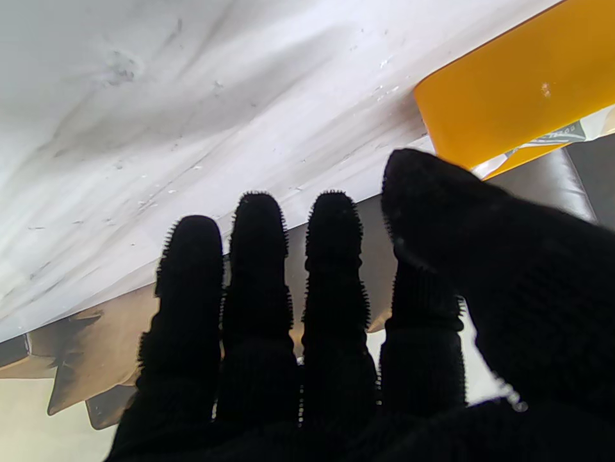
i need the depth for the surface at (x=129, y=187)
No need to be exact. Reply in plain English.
Roughly 198 mm.
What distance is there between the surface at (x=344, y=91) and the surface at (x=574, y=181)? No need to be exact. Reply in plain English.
Roughly 491 mm.
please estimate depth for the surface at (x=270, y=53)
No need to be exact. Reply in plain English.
Depth: 133 mm.
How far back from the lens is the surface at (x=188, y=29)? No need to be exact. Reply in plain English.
I'd say 109 mm.
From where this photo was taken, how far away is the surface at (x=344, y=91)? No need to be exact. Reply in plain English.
Approximately 182 mm.
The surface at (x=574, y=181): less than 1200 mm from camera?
yep
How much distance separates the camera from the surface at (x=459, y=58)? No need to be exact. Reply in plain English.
Close to 190 mm.
